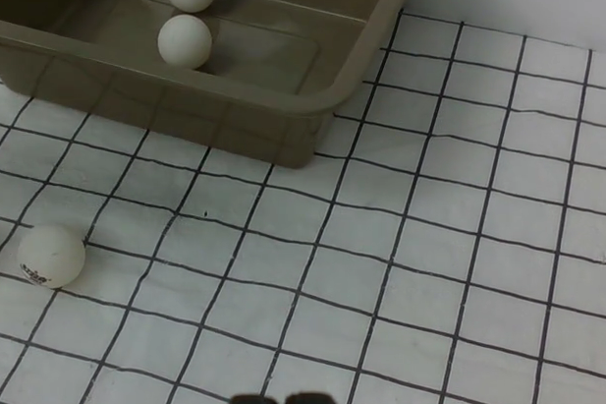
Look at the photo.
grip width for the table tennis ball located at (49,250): 4cm
